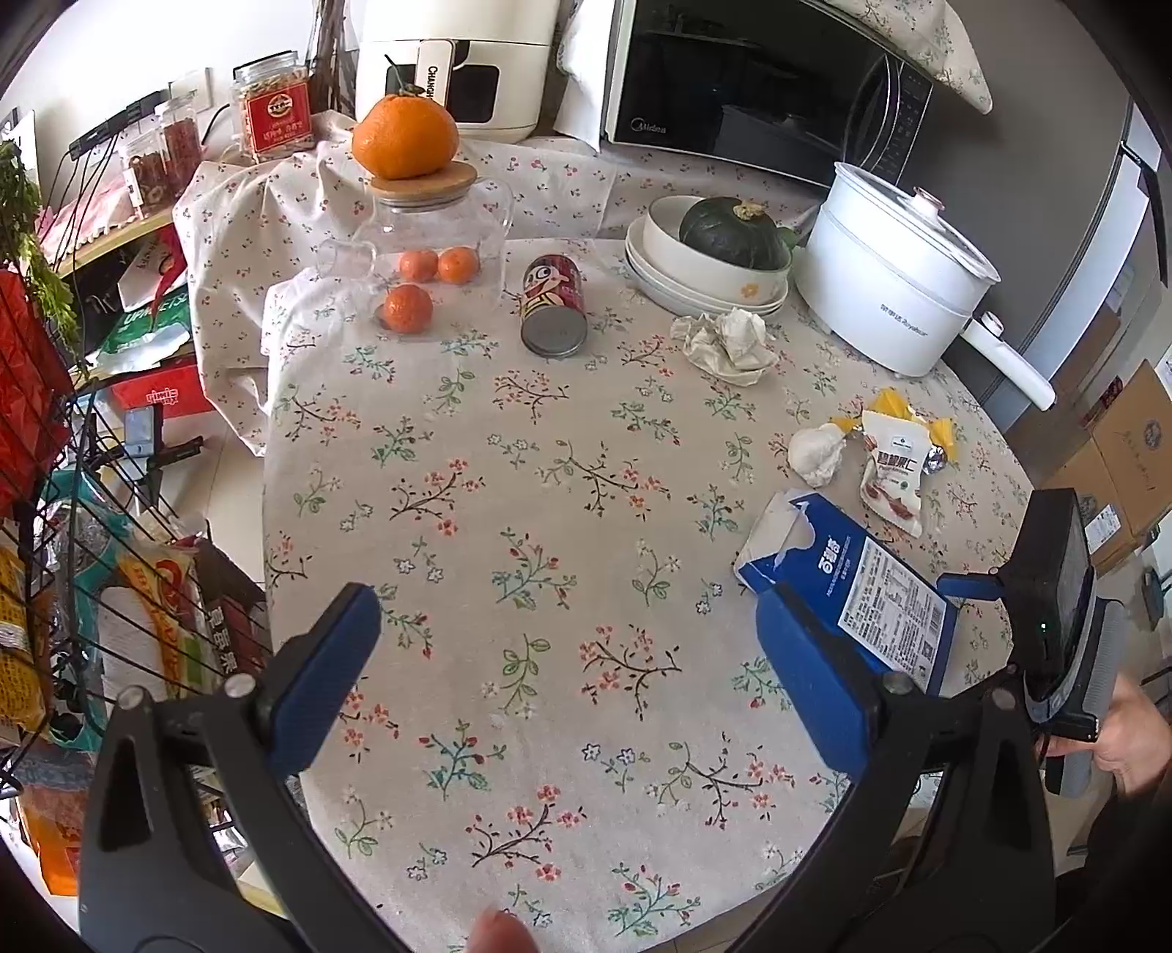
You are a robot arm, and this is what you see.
Query: The red can at (555, 325) and the green squash at (726, 229): distance (millimetres)? No need to be exact.
Result: 178 millimeters
Query: Is the breadth of the red can at (555, 325) smaller than 32 millimeters? True or false?
Result: false
